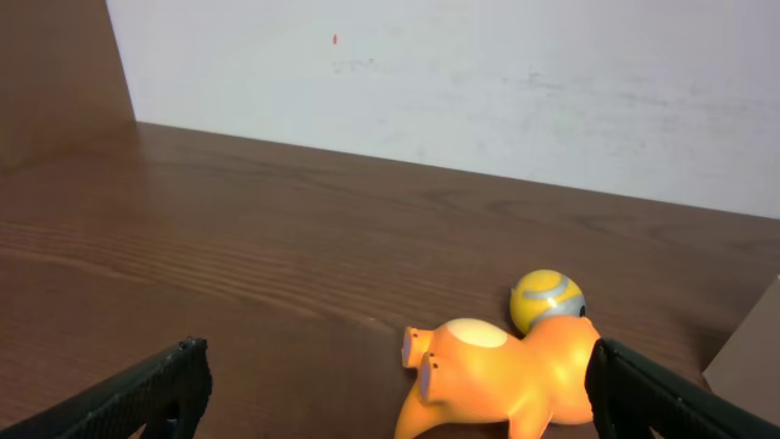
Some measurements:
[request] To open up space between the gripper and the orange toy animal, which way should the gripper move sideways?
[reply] Left
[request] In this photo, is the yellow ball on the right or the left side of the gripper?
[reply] Right
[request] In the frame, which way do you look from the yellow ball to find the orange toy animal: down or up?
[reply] Down
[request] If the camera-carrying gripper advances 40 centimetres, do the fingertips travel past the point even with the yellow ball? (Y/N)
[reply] Y
